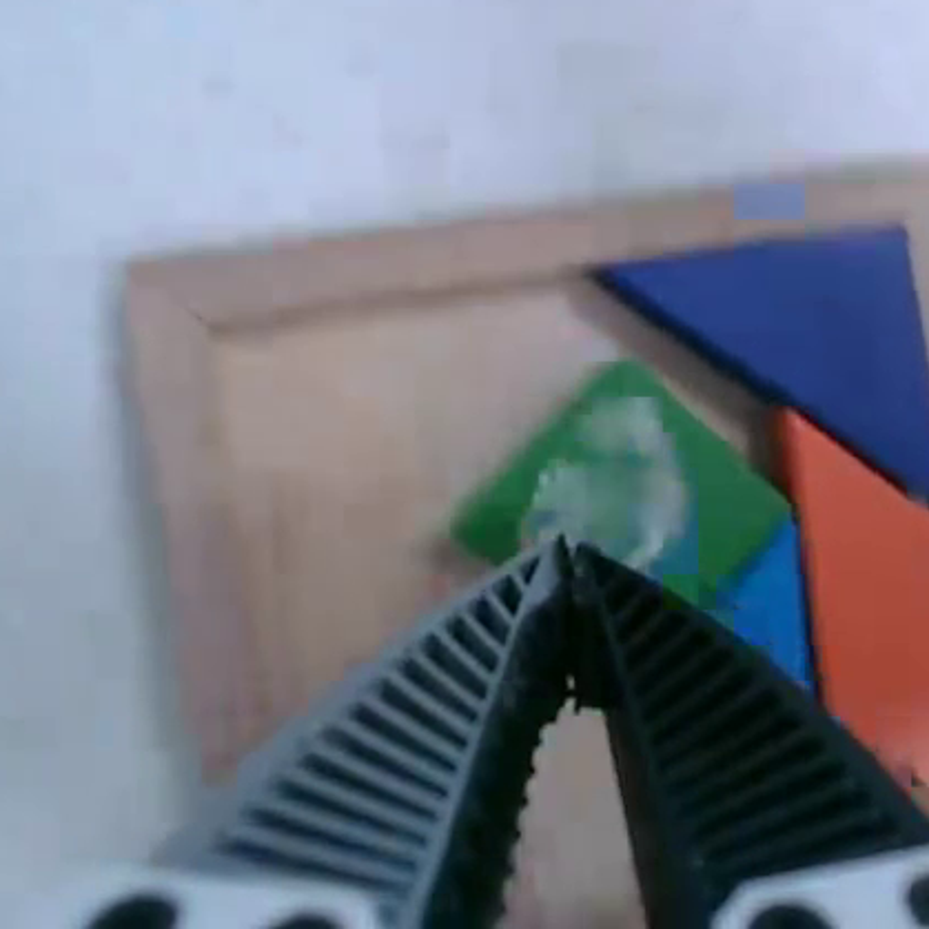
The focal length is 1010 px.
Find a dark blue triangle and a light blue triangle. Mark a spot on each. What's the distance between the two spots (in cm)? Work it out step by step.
Dark blue triangle: at (805, 320), depth ≈ 13.7 cm
Light blue triangle: at (761, 608), depth ≈ 13.4 cm
Offset in the image plane ≈ 3.9 cm
Depth offset = 13.7 - 13.4 = 0.3 cm
Distance = √(offset in the image plane² + depth offset²) = √(3.9² + 0.3²) = 3.9 cm
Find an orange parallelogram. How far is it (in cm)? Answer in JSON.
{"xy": [883, 597], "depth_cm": 13.7}
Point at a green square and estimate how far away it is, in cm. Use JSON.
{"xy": [628, 486], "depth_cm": 13.1}
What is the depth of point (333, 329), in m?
0.131
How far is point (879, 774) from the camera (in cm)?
8.9
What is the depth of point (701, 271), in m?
0.136
